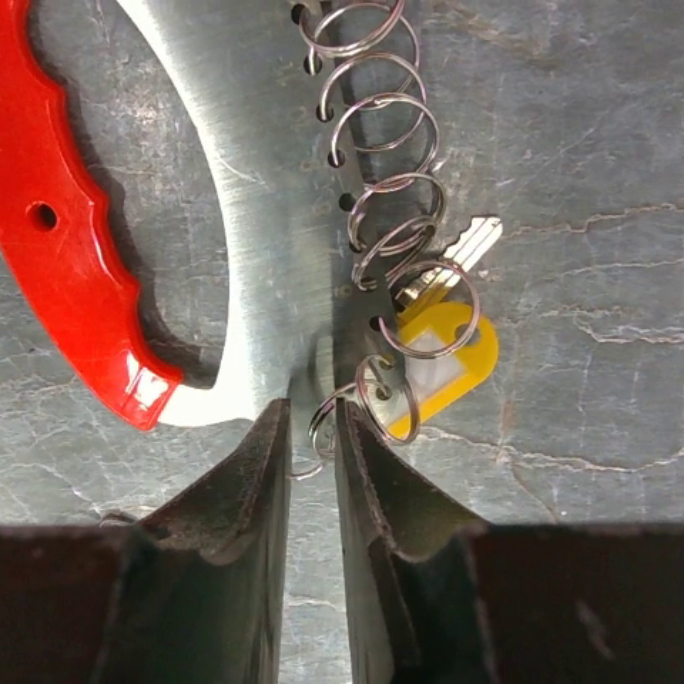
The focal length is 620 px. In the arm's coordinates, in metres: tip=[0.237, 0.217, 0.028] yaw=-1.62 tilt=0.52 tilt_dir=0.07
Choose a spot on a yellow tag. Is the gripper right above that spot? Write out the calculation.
Yellow tag: pixel (446, 376)
Where the gripper would land: (316, 392)
Offset right in the picture: about 0.033 m
Offset up in the picture: about 0.009 m
Picture right, in the arm's axes = (cos(yaw), sin(yaw)) = (cos(-1.62), sin(-1.62)) = (-0.049, -0.999)
Picture up, in the arm's axes = (-sin(yaw), cos(yaw)) = (0.999, -0.049)
Move = offset right * picture right + offset up * picture up = 0.033 * (-0.049, -0.999) + 0.009 * (0.999, -0.049) = (0.007, -0.033) m
New position = tip + move = (0.237, 0.217) + (0.007, -0.033) = (0.244, 0.184) m
Length of the move = sqrt(0.007^2 + (-0.033)^2) = 0.034 m
Lined up (within 0.02 m)? 0.034 >= 0.02, so no
